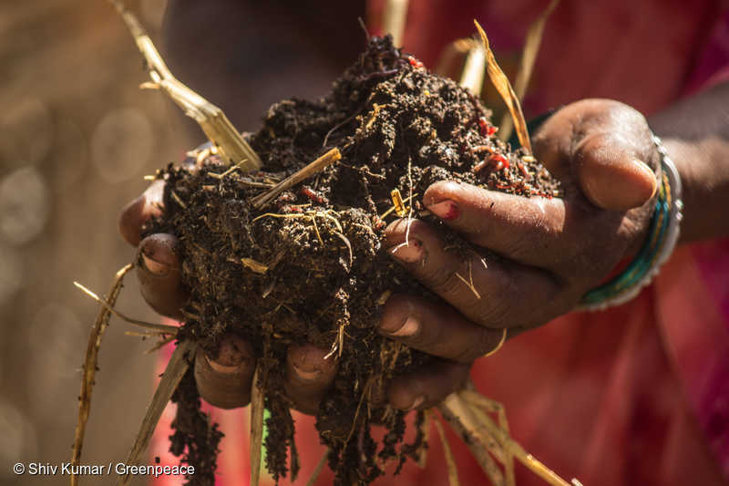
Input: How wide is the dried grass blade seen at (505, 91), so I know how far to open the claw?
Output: 0.5 cm
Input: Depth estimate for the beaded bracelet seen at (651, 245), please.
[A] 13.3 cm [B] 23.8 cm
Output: B
